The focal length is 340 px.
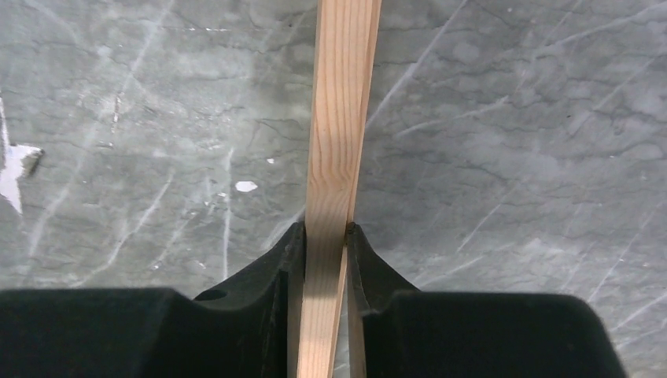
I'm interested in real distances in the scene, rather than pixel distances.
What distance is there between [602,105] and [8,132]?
227 mm

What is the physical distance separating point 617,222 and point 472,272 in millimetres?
77

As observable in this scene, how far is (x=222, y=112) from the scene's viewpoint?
0.408 feet

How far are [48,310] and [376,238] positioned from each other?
0.136m

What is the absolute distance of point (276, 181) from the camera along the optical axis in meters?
0.140

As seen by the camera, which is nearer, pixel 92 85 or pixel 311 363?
pixel 92 85

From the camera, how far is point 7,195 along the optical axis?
0.131m

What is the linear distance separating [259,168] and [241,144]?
0.039ft

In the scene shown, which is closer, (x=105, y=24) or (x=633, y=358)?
(x=105, y=24)

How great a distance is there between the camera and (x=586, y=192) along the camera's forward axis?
0.527ft

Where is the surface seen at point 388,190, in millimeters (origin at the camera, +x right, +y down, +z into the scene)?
(21, 1, 148)

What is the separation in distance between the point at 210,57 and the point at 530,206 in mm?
151

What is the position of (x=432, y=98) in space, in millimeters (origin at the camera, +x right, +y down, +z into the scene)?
(36, -34, 130)

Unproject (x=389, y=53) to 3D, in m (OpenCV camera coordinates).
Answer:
(0.018, -0.047, 0.121)

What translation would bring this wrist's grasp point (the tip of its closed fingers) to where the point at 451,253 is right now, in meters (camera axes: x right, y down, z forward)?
(0.061, 0.014, 0.020)

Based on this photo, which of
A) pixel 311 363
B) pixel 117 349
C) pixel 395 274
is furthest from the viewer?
pixel 311 363

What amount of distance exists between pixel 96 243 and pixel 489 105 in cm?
17.4

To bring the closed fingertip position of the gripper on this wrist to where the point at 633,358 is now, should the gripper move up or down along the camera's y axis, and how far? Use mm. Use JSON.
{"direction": "down", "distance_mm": 100}

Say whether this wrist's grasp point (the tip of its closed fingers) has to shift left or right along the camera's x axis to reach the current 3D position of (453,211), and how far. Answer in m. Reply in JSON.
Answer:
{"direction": "right", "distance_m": 0.058}

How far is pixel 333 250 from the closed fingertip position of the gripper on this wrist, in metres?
0.015

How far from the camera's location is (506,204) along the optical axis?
0.158 meters

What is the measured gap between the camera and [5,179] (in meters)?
0.128

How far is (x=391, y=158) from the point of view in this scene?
0.462 ft

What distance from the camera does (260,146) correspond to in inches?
5.20

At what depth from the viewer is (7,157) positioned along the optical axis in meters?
0.124

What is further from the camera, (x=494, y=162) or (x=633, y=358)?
(x=633, y=358)

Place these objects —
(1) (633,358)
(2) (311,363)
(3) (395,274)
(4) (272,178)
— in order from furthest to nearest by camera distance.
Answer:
(1) (633,358) > (2) (311,363) > (4) (272,178) > (3) (395,274)
